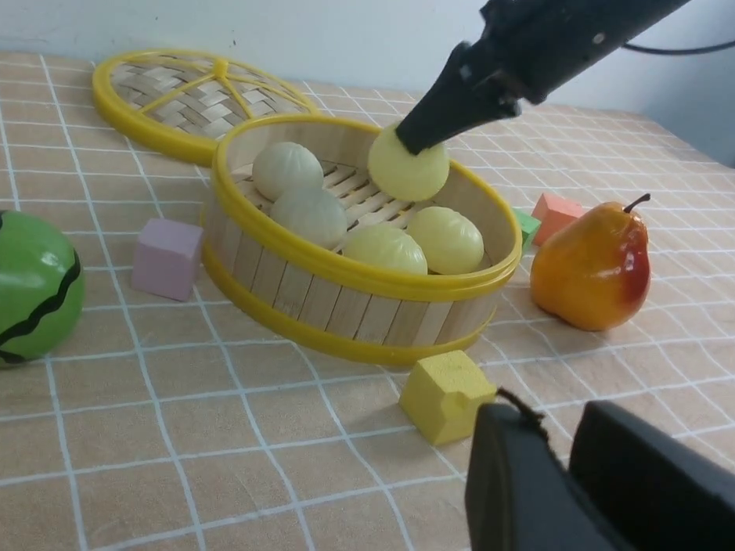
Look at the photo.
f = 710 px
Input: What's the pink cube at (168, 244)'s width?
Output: around 0.038 metres
